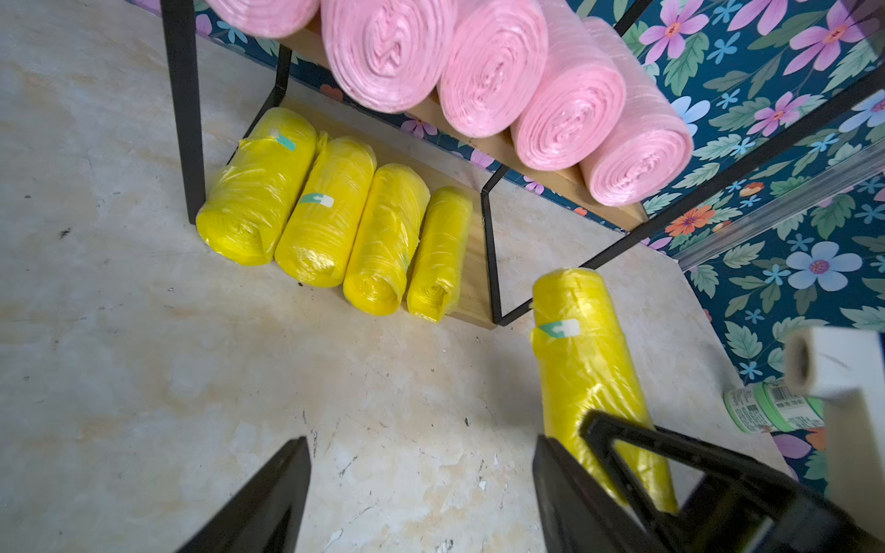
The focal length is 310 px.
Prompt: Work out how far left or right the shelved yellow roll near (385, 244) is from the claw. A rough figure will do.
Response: Left: 3 cm.

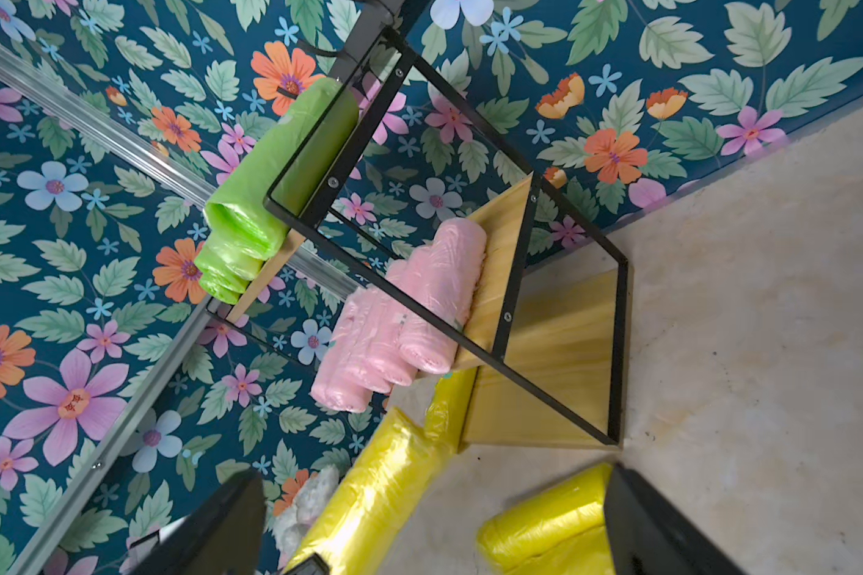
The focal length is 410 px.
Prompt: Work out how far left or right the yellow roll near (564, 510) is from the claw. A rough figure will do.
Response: Right: 12 cm.

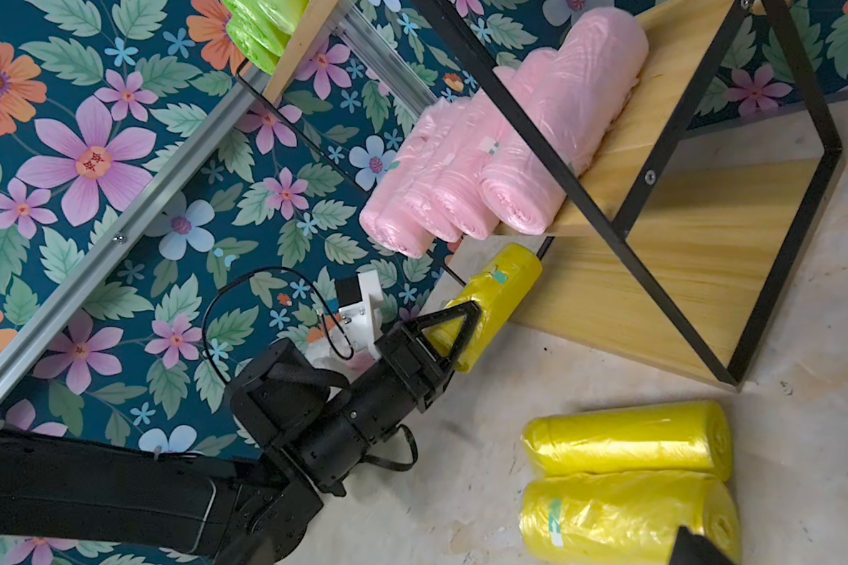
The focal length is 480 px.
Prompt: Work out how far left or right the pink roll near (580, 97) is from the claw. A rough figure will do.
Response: Right: 7 cm.

